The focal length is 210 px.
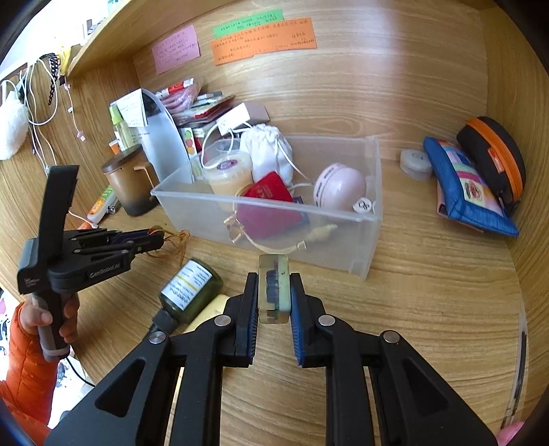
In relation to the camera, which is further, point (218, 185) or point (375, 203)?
point (218, 185)

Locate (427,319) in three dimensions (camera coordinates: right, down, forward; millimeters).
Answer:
(138, 81, 137)

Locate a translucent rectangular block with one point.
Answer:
(273, 288)

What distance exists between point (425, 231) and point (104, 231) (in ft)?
1.288

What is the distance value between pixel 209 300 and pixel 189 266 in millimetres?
35

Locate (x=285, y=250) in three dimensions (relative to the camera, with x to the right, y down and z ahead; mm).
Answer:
(14, 22, 210)

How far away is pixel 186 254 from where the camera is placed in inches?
9.85

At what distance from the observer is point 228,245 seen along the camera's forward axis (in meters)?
0.250

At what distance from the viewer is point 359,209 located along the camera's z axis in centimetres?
20.5

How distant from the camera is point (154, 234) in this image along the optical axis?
221mm

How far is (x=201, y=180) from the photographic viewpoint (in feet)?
1.028

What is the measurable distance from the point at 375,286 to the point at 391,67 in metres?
0.335

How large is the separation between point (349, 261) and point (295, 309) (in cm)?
10.8

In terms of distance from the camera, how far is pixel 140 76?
380mm

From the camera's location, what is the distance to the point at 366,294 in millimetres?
172

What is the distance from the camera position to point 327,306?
17.2 cm

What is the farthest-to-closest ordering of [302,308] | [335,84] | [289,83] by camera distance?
[289,83] → [335,84] → [302,308]

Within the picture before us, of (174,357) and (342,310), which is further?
(342,310)
